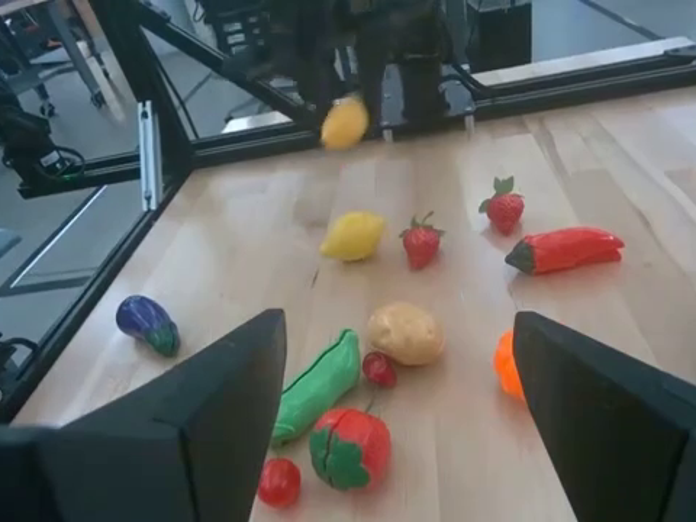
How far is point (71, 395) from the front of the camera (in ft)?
1.26

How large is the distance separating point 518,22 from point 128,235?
7.821 ft

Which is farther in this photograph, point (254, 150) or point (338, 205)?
point (254, 150)

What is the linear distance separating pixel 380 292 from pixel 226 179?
0.36 m

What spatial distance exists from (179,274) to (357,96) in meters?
0.26

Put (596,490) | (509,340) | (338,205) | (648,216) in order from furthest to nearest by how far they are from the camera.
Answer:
(338,205) → (648,216) → (509,340) → (596,490)

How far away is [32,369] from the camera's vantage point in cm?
40.8

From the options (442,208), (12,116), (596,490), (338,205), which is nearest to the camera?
(596,490)

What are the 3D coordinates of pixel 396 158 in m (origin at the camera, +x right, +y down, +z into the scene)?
(0.062, -0.129, 0.588)

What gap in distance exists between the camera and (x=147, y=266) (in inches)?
20.50

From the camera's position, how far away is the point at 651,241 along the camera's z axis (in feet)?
1.21

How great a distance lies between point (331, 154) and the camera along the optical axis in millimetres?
646

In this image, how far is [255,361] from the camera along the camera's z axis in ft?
0.27

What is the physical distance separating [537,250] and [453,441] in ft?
0.53

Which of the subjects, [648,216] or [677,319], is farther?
[648,216]

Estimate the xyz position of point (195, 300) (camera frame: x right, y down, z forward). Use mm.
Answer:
(-145, 38, 449)

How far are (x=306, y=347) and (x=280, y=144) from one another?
388mm

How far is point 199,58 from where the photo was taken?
0.61 metres

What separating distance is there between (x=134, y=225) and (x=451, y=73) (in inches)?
18.31

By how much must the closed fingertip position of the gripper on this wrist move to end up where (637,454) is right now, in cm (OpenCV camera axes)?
(2.7, 0.9, -4.5)

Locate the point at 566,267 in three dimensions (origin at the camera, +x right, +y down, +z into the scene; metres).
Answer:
(0.171, 0.005, 0.360)

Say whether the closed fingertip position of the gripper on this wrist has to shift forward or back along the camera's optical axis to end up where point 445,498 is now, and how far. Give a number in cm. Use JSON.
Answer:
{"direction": "forward", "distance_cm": 14.4}

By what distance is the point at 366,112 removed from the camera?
1.252 ft

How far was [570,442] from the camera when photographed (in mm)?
82

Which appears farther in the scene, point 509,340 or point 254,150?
point 254,150

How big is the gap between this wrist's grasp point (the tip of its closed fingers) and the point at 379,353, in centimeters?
21.7

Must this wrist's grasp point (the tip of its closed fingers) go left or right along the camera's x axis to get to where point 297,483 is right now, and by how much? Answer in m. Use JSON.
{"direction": "left", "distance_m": 0.042}
